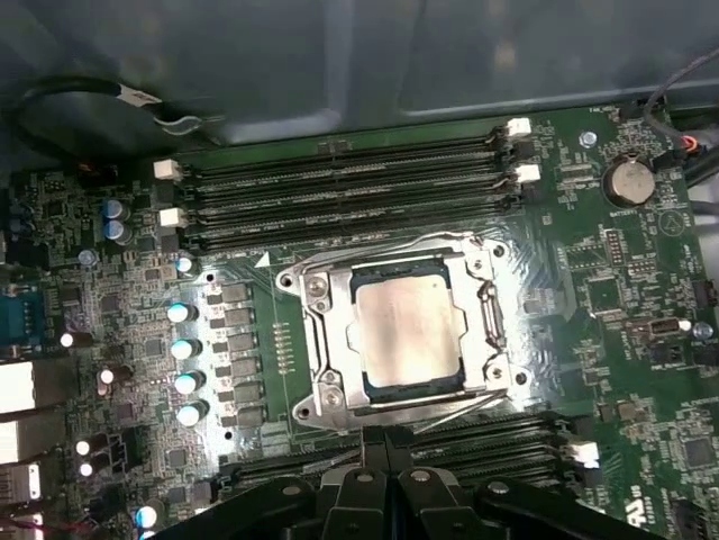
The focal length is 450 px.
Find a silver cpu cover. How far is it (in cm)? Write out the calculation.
Pixel: (406, 332)
Endpoints: (307, 343), (501, 317)
Apparent size = √((501 − 307)² + (343 − 317)²) = 196 px
Real size ≈ 8.3 cm
Distance = focal length × real size ÷ apparent size = 450 × 8.3 ÷ 196 = 19.1 cm
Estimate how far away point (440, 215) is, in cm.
19.6
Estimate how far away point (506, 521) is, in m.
0.101
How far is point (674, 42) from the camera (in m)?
0.169
